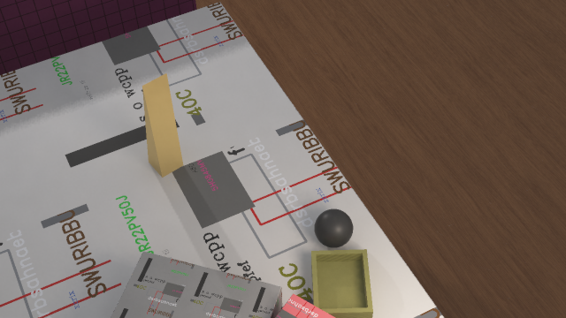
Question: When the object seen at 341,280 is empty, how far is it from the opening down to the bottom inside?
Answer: 2.0 centimetres

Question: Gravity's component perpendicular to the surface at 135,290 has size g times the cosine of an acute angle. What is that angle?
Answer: 0°

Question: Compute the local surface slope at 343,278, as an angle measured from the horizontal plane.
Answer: 0°

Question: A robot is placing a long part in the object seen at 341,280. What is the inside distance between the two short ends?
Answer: 8.8 centimetres

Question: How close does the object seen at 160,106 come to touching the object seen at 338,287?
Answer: 27.2 centimetres

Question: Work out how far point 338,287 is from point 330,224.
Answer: 8.9 centimetres

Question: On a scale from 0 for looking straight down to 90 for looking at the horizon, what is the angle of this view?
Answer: 40°

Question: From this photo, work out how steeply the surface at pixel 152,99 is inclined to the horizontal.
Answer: 90°

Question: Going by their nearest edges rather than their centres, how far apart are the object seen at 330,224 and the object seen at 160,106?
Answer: 24.8 centimetres

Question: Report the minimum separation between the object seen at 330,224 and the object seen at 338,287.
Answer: 0.8 centimetres

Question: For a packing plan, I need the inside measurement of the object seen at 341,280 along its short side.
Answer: 6.6 centimetres

